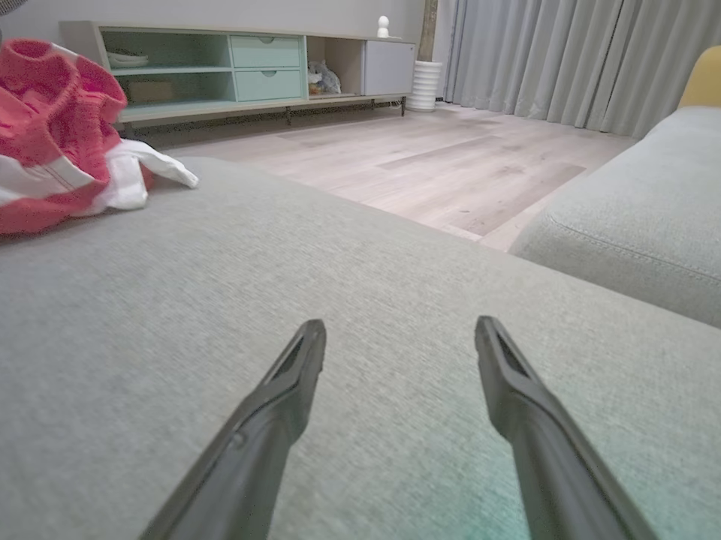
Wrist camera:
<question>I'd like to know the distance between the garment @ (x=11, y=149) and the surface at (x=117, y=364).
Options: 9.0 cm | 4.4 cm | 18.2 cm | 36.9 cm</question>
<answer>18.2 cm</answer>
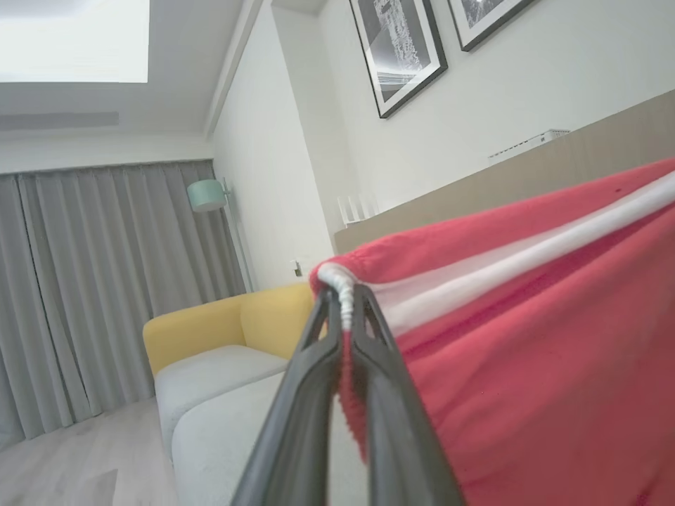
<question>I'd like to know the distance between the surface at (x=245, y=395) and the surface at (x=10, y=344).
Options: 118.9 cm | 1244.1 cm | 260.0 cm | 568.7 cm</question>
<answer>260.0 cm</answer>
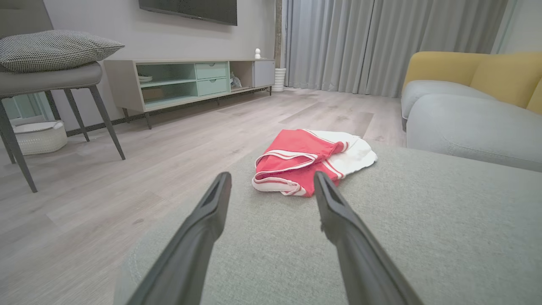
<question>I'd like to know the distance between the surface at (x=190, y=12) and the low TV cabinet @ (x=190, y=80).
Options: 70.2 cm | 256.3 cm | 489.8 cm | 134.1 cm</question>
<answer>70.2 cm</answer>
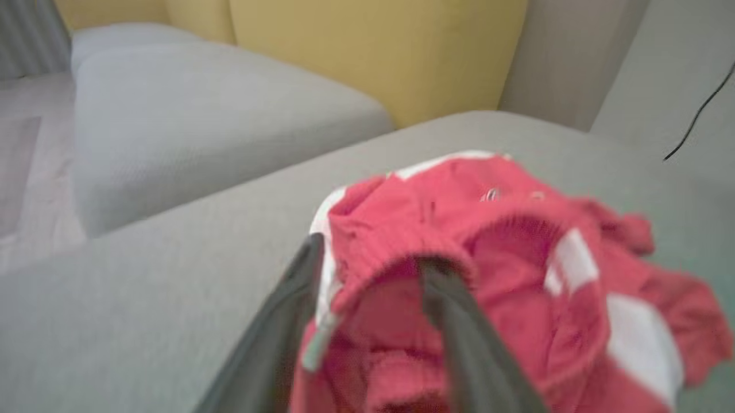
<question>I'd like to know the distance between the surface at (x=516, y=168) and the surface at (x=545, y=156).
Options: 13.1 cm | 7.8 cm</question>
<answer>13.1 cm</answer>
